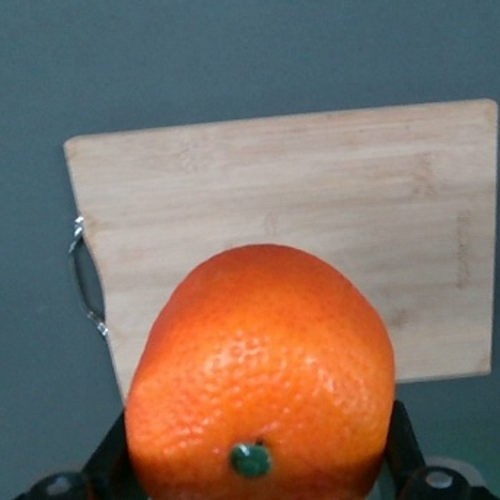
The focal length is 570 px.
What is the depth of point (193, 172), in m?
0.438
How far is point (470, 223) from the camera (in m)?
0.457
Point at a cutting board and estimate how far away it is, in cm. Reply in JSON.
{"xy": [382, 191], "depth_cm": 44.6}
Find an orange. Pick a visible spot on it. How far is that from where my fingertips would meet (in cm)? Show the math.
Where the fingertips would meet: at (266, 451), depth ≈ 16.4 cm
Orange: at (260, 400), depth ≈ 11.6 cm
Forward = object depth - fingertip depth = 11.6 - 16.4 = -4.8 cm
Right of the fingertips ≈ 0.2 cm
Down from the fingertips ≈ -2.9 cm
Total distance = √(forward² + right² + down²) = √((-4.8)² + 0.2² + (-2.9)²) = 5.6 cm
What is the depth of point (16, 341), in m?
0.494
